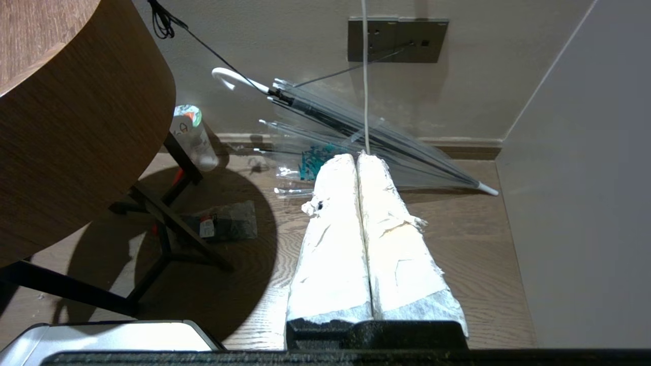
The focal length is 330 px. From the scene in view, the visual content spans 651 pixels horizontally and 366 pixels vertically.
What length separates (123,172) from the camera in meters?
0.36

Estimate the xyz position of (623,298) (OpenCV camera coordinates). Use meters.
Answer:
(0.415, 0.158, 0.454)

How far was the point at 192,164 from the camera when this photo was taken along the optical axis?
34.09 inches

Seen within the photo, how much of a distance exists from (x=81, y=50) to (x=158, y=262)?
0.59 meters

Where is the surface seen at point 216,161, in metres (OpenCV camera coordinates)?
(-0.315, -0.067, 0.941)

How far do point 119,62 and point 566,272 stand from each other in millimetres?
735

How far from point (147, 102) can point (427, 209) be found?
2.171 feet

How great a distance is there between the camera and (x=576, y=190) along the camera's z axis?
55.4cm

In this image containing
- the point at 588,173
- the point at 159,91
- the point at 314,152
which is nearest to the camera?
the point at 159,91

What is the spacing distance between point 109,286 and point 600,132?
3.453ft

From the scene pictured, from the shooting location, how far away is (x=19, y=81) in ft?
0.82

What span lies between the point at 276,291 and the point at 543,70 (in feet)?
2.38

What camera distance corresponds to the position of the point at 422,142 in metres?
0.86

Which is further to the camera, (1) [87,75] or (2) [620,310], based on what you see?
(2) [620,310]

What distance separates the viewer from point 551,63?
622 millimetres

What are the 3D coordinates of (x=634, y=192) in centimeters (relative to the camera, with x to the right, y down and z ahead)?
(41.5, 1.0, 43.5)

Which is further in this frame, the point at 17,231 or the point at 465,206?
the point at 465,206

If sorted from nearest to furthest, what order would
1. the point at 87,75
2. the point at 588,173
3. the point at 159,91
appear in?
the point at 87,75
the point at 159,91
the point at 588,173

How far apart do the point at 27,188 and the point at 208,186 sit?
2.032 ft

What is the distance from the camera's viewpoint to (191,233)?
57.3cm

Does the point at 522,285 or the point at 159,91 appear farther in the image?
the point at 522,285

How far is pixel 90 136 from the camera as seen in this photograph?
31.5cm

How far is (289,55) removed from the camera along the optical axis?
65.3cm
